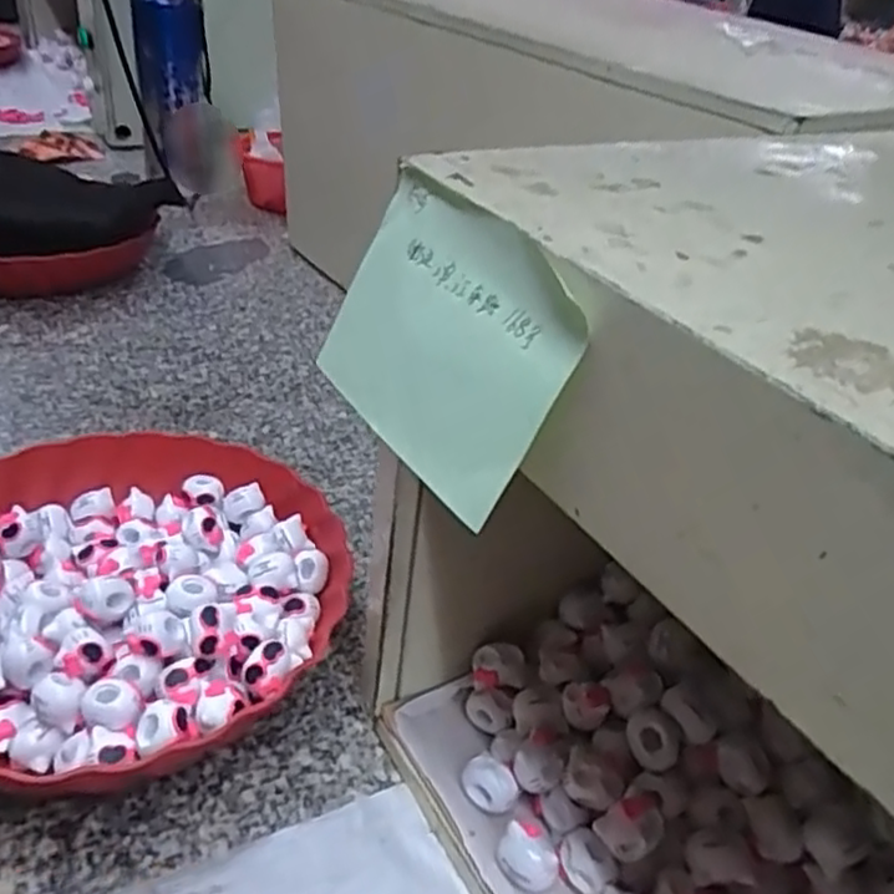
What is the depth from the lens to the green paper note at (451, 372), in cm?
23.7
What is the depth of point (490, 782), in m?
0.35
